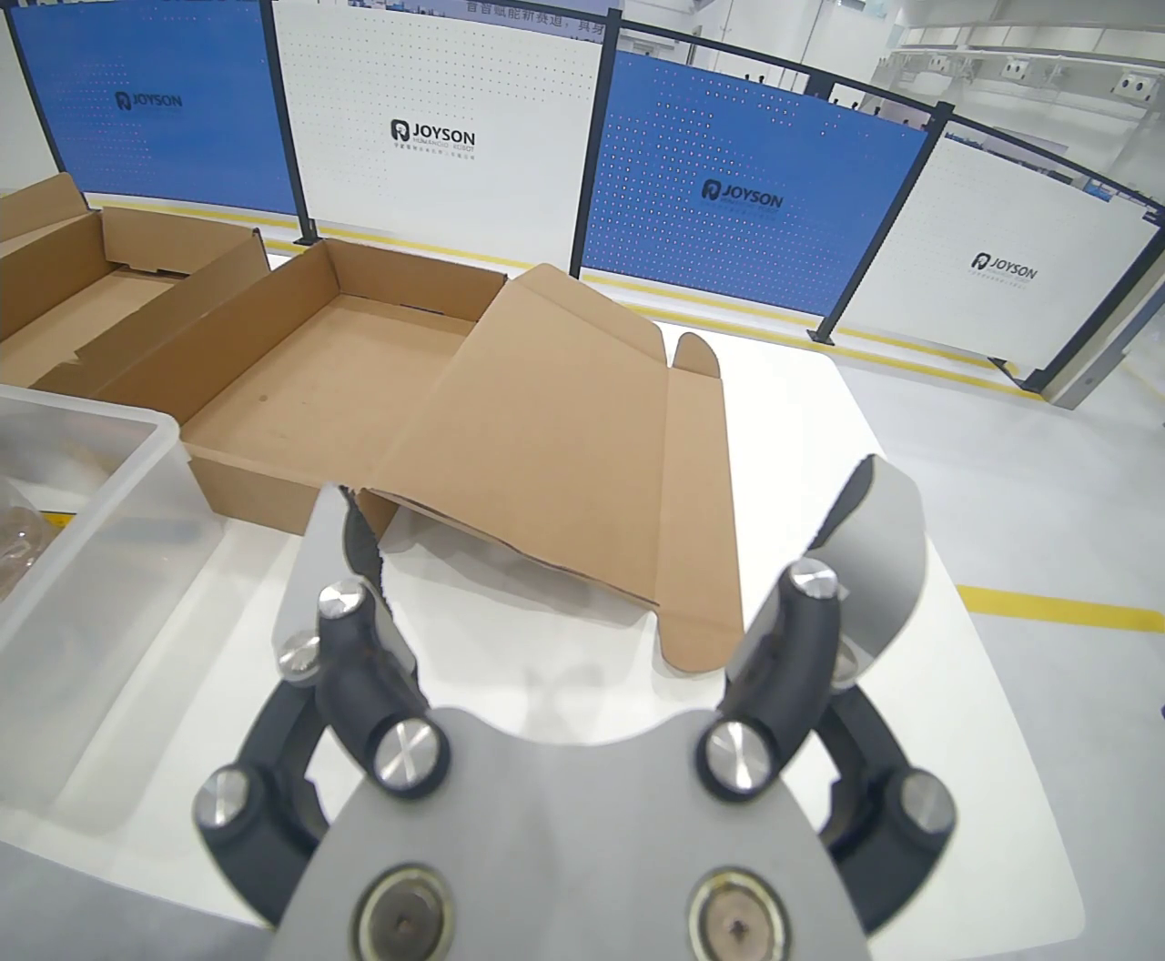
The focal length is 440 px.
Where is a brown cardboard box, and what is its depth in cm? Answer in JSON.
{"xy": [528, 411], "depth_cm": 35.2}
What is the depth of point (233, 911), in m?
0.170
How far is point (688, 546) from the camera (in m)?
0.340
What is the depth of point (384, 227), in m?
2.352
